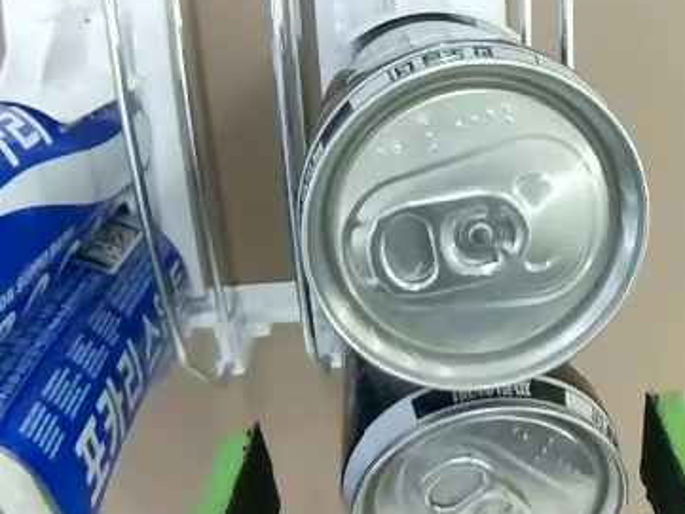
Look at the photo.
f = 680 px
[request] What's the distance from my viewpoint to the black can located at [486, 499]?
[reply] 12.0 centimetres
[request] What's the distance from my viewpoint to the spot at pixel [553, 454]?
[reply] 11.5 centimetres
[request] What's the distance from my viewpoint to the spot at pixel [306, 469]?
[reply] 30.1 centimetres
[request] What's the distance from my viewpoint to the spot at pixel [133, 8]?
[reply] 22.3 centimetres
